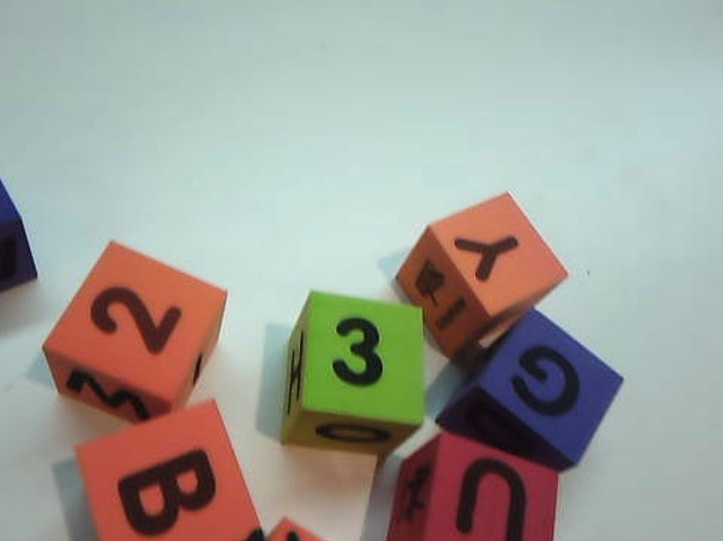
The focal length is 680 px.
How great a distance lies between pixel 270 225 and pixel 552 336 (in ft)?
0.487

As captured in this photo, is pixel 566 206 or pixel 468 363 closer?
pixel 468 363

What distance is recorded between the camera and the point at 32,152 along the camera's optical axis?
333 mm

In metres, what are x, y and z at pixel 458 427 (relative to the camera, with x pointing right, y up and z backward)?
(0.044, -0.072, -0.311)

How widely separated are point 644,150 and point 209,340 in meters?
0.320

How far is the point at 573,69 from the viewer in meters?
0.473

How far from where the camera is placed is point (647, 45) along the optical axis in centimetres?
50.7

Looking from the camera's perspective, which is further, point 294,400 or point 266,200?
point 266,200

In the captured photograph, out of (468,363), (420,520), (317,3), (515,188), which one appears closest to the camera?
(420,520)

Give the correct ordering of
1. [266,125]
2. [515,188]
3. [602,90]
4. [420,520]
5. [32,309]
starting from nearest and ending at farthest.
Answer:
[420,520], [32,309], [266,125], [515,188], [602,90]

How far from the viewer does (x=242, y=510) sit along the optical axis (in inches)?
9.18

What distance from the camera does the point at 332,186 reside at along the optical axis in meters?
0.372

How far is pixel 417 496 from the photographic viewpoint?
0.266 meters

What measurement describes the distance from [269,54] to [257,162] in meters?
0.081

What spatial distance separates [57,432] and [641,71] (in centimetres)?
43.8

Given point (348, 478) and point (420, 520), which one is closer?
point (420, 520)

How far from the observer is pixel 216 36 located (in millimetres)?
401

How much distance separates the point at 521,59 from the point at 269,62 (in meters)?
0.173

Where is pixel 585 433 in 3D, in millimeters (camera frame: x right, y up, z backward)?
(92, -67, -282)

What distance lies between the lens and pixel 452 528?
249 mm

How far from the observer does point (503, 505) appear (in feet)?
0.845

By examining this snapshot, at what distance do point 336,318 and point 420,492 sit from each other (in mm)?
76

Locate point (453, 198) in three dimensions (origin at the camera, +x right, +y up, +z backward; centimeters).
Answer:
(5.2, 4.1, -39.0)
